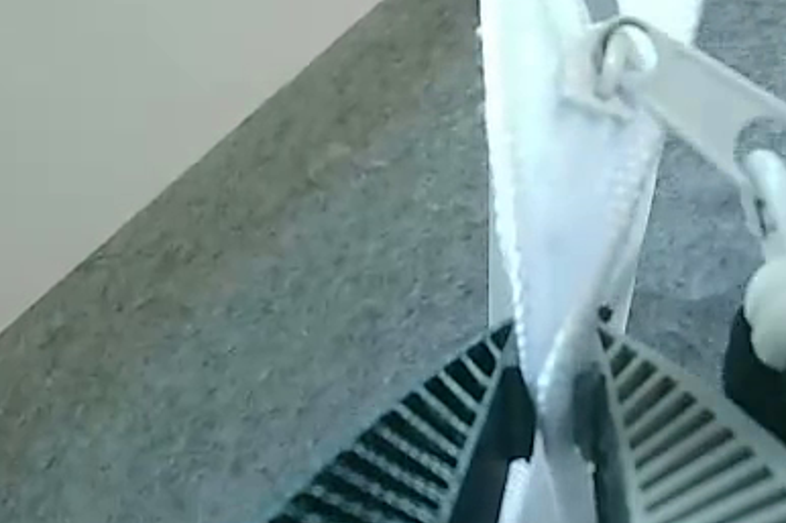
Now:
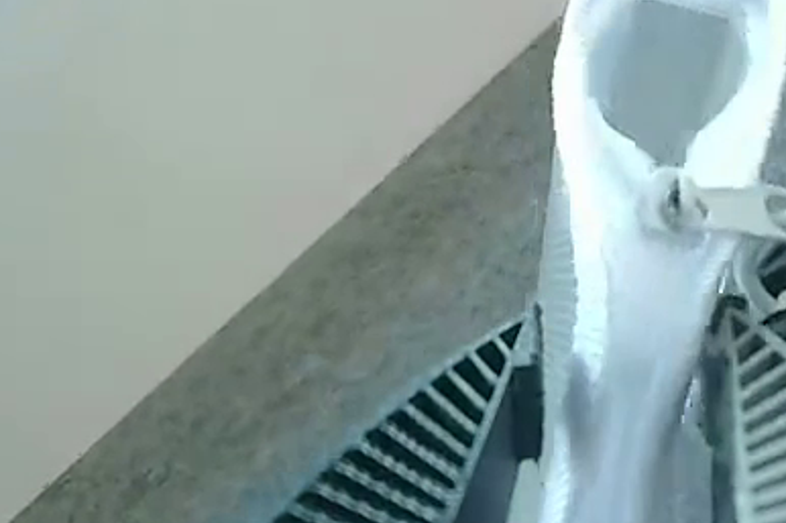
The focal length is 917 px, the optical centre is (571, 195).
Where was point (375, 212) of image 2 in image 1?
[399, 8]
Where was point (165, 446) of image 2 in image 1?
[192, 227]
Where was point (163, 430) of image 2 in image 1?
[189, 212]
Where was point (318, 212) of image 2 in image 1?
[341, 7]
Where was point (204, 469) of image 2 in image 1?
[229, 247]
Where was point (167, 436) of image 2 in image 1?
[194, 218]
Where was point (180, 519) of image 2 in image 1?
[206, 293]
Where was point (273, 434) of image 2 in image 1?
[296, 217]
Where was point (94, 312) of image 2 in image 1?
[117, 94]
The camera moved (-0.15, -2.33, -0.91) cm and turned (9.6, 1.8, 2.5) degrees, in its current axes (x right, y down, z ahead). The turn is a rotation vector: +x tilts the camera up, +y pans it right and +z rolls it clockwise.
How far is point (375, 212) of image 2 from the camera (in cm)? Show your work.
Match in image 1: (399, 8)
Lens distortion: small
Without the rotation = (399, 8) rotated by (-9.6, -1.8, -2.5) degrees = (368, 172)
Parallax in y = 172 - 212 = -40 px
Pixels from centre = 172 - 195 = -23 px
Depth = (focal length * move down - pixels from centre * move ahead) / parallax = (917 * (-2.33) - (-23) * (-0.91)) / (-40) = (-2136.61 - 20.93) / (-40) = -2157.54 / (-40) = 53.9 cm
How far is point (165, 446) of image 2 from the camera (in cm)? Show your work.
Match in image 1: (192, 227)
Lens distortion: small
Without the rotation = (192, 227) rotated by (-9.6, -1.8, -2.5) degrees = (154, 403)
Parallax in y = 403 - 446 = -43 px
Pixels from centre = 403 - 195 = 208 px
Depth = (focal length * move down - pixels from centre * move ahead) / parallax = (917 * (-2.33) - 208 * (-0.91)) / (-43) = (-2136.61 - (-189.28)) / (-43) = -1947.33 / (-43) = 45.3 cm
